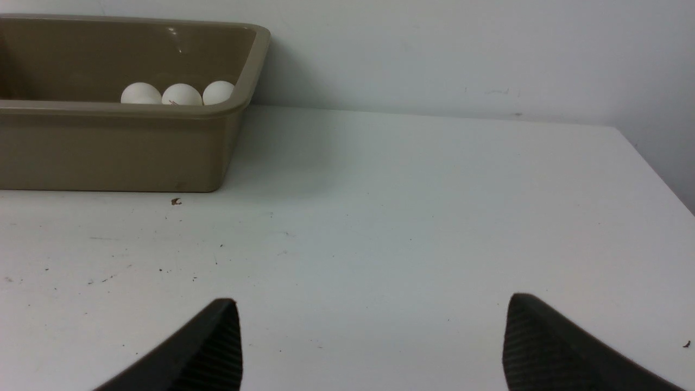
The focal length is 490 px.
The z-distance from the camera to the spot at 607,277 is 36.9 cm.
From where the picture was taken, the spot at 86,120 is about 36.3 cm away.
The spot at 38,298 is at a depth of 32.8 cm.
The straight-line distance between the spot at 67,357 and the spot at 607,277 is 36.7 cm.
